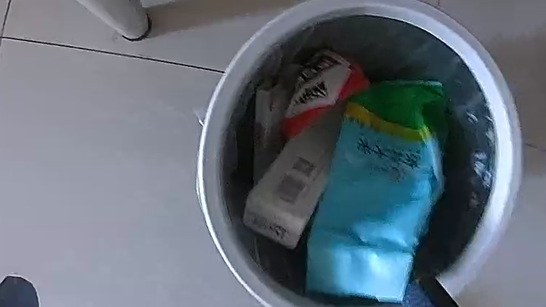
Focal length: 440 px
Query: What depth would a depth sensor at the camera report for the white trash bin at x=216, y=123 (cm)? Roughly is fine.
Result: I'd say 31 cm.
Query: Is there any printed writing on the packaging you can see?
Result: Yes, there is.
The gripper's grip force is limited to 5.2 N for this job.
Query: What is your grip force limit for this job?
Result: My grip force limit is 5.2 N.
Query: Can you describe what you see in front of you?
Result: I'm looking down into a round bin with a pale rim, standing on a tiled floor. Inside are some discarded packages, including a shiny printed bag, a carton and a smaller wrapper. Part of a furniture leg shows near the top left.
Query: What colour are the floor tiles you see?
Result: Light grey.
